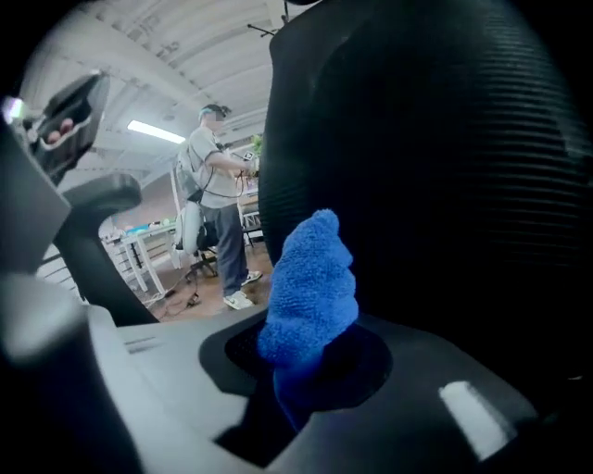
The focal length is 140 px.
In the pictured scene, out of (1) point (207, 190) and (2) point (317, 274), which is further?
(1) point (207, 190)

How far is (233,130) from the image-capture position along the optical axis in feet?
8.46

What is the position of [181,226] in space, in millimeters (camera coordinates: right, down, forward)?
(-1463, -116, 1450)

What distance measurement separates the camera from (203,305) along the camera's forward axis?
1014 millimetres

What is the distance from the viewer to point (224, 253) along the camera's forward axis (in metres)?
0.94

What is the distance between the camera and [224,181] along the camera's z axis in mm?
918

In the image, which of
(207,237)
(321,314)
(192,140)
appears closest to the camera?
(321,314)

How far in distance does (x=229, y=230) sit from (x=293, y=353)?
3.307 feet

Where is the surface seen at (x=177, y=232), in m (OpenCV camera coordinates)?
(-1.528, -0.036, 1.450)

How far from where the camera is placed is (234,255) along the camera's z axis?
97.3cm

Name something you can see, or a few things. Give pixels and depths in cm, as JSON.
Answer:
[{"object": "cloth", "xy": [310, 283], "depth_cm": 6.7}]

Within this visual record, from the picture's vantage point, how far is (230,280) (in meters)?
0.97

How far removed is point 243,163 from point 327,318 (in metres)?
1.07

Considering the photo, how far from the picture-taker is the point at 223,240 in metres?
0.93

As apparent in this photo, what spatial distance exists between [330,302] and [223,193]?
107.6cm

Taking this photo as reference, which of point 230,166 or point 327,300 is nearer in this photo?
point 327,300

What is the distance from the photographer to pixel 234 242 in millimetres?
962

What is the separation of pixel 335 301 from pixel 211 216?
1.10 m
